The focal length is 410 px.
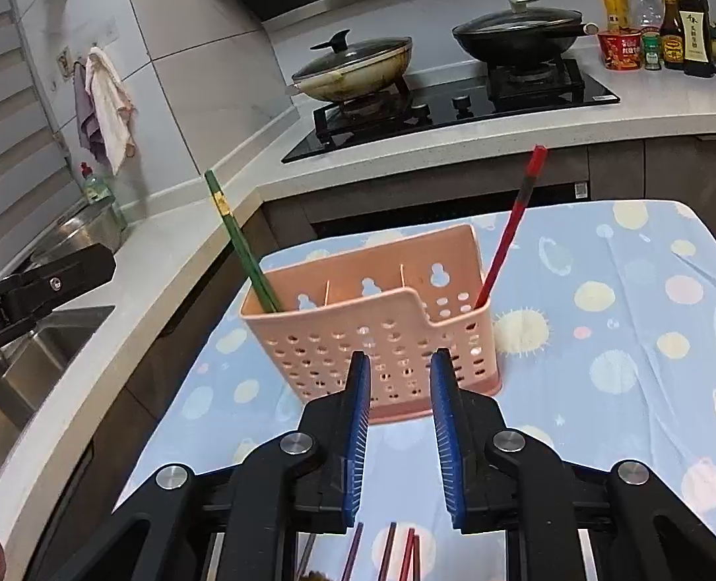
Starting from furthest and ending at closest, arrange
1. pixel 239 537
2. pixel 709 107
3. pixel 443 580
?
pixel 709 107, pixel 443 580, pixel 239 537

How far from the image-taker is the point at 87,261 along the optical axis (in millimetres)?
156

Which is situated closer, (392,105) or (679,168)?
(679,168)

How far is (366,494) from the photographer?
311mm

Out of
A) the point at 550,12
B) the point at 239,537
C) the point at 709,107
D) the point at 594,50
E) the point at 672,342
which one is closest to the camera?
the point at 239,537

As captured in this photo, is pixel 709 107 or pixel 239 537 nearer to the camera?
pixel 239 537

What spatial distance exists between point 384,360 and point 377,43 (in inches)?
34.59

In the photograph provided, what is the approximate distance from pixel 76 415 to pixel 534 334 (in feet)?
1.832

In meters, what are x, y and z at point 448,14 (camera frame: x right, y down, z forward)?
(0.252, -0.821, 0.995)

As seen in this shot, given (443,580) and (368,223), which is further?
(368,223)

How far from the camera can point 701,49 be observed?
0.600 metres

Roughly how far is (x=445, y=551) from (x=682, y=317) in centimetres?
31.5

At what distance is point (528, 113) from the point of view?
0.705m

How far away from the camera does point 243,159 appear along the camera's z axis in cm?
102.6

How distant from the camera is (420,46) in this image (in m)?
1.087

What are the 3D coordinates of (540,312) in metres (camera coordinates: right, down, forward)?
(0.190, 0.025, 0.399)

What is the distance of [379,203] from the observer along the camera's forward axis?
2.694ft

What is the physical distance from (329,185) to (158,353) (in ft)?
1.517

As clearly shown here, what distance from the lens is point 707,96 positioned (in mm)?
552

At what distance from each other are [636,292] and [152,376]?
665mm

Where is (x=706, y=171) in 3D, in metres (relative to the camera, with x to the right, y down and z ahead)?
(0.690, -0.229, 0.569)

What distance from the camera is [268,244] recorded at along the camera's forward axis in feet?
2.966

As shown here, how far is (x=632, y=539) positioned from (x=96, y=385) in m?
0.581
